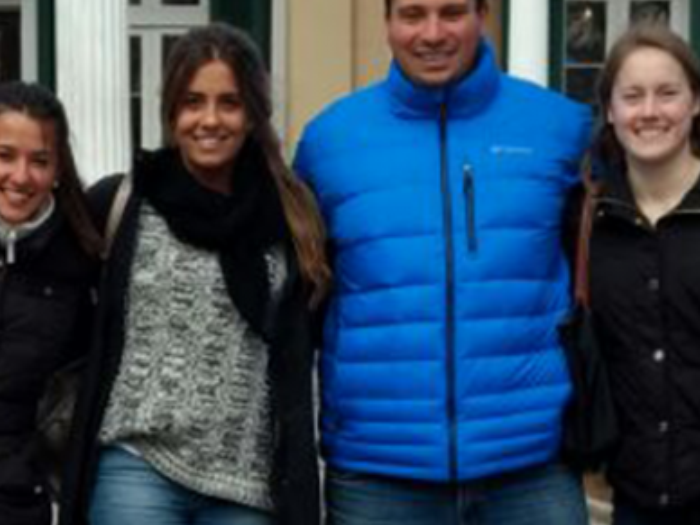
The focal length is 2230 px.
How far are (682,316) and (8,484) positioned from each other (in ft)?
4.95

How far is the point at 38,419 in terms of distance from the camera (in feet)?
15.9

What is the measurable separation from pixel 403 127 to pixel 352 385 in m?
0.58

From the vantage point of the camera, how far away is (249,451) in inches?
190

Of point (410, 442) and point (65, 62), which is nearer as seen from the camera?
point (410, 442)

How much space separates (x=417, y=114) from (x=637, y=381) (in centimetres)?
76

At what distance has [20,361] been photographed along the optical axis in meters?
4.80

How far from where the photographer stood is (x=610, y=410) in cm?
494

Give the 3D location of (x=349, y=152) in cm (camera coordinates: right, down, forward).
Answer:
(0, -24, 502)

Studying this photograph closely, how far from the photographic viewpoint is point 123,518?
476 centimetres

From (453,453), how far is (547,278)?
45 cm

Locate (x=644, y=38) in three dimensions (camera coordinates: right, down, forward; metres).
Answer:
(0.65, -0.49, 5.07)

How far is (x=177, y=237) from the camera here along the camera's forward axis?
484 cm

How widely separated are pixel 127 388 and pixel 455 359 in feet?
2.35

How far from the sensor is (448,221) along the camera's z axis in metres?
4.91

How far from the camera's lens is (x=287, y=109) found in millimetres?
25359

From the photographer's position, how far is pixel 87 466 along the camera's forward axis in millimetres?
4778

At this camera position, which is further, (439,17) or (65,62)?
(65,62)

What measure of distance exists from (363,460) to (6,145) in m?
1.05

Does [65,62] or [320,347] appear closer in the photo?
[320,347]

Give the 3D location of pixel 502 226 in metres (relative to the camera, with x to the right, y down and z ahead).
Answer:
(0.33, -0.08, 4.94)
